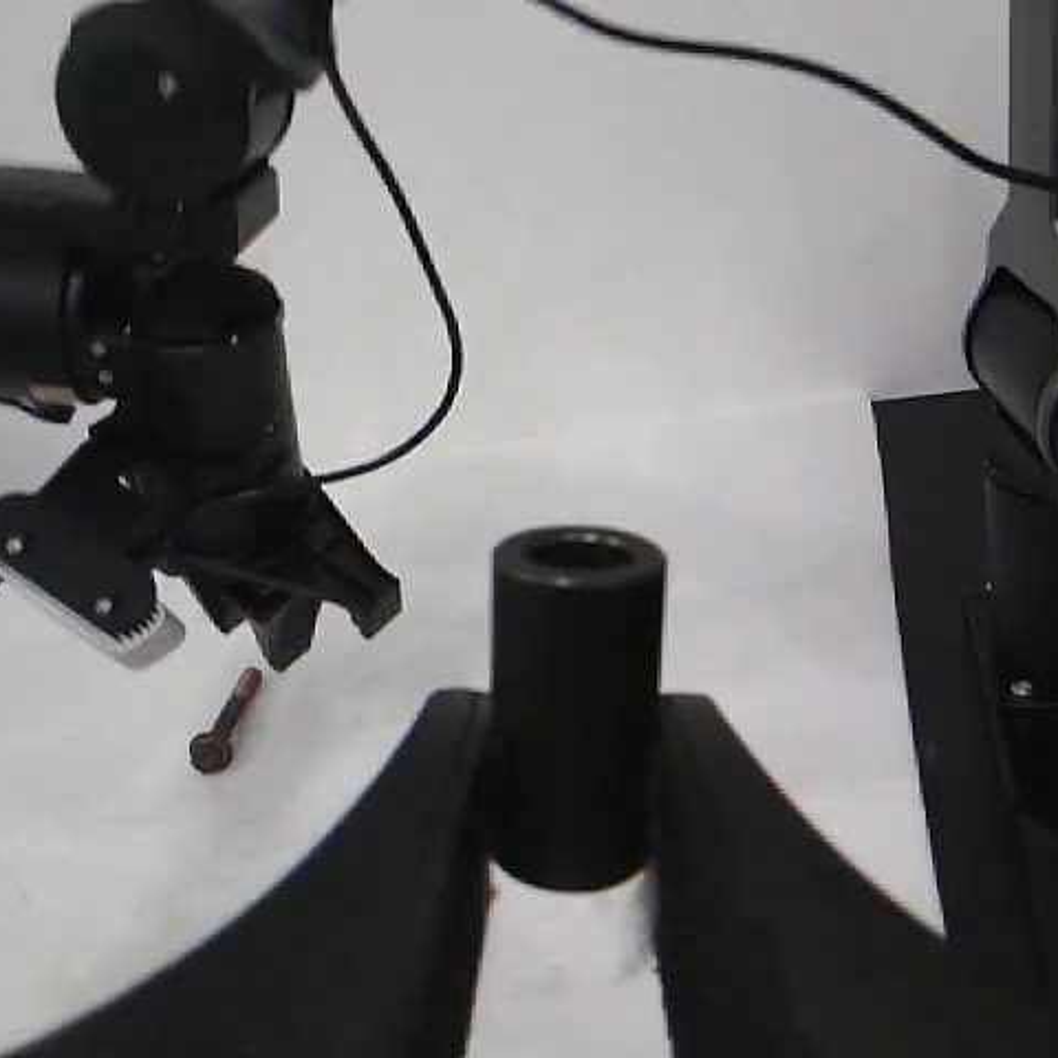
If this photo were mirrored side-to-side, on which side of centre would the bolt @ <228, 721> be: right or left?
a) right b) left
a
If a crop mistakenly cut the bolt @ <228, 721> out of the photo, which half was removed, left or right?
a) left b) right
a
